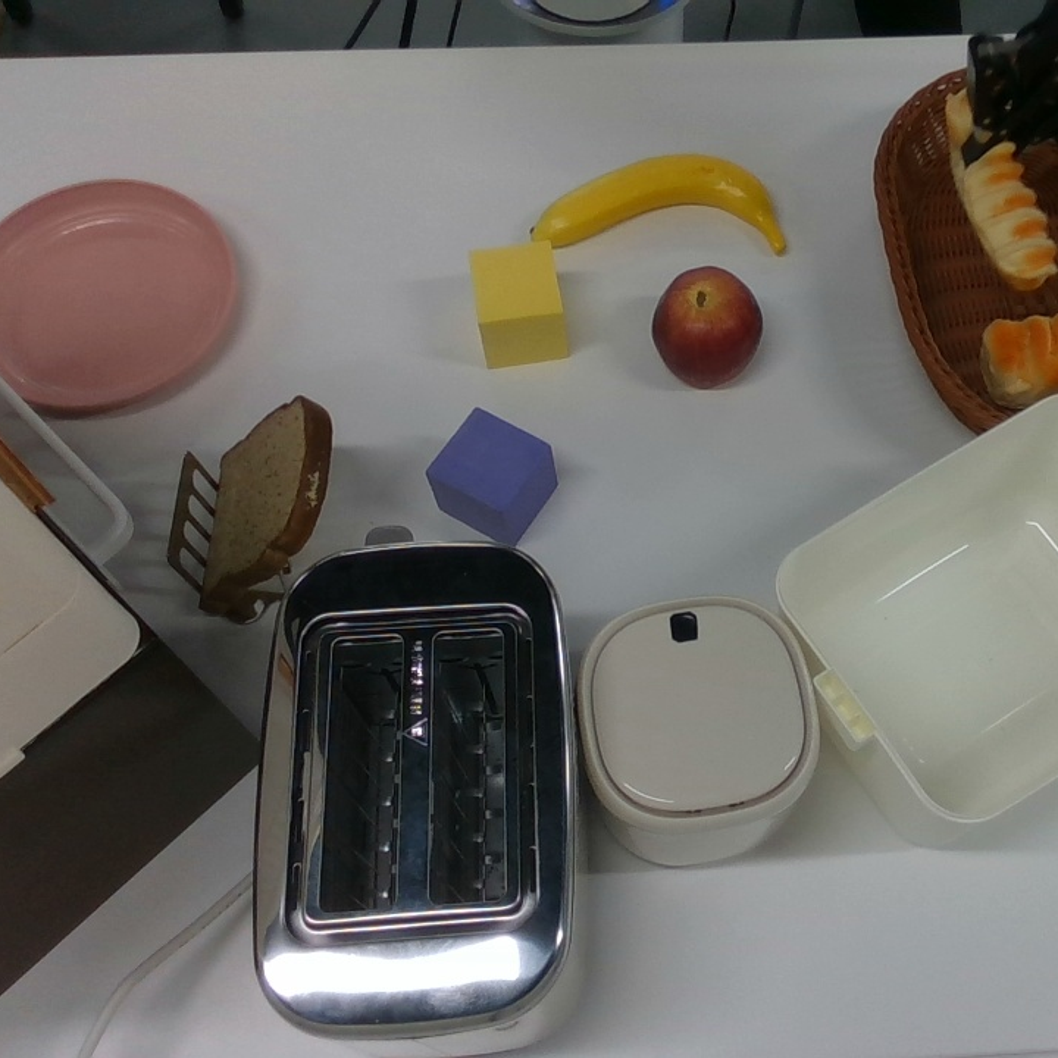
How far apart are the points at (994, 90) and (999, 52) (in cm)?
2.7
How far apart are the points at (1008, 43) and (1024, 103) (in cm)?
4.3
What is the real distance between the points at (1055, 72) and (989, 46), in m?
0.045
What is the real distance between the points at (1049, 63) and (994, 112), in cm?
4.9
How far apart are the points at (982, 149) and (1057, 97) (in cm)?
6.4
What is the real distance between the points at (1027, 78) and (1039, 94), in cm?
1.4
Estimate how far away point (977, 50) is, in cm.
83.2
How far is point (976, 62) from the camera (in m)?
0.843
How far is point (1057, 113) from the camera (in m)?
0.867
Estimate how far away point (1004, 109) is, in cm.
88.3
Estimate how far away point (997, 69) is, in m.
0.829
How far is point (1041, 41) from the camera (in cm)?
81.6
